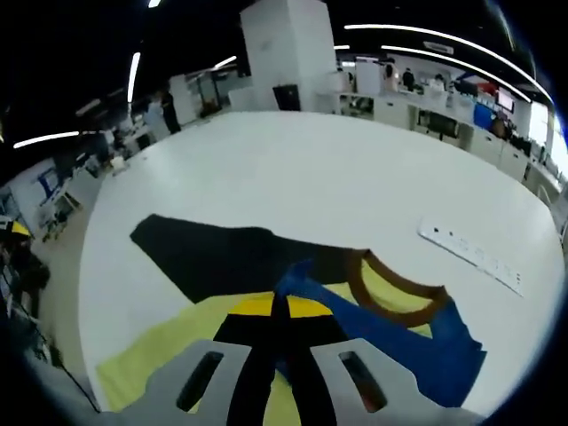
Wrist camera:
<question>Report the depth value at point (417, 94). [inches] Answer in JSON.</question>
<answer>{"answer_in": 113.2}</answer>
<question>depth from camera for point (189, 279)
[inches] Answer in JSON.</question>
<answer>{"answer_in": 9.2}</answer>
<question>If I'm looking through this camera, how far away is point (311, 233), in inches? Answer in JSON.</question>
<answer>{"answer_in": 10.7}</answer>
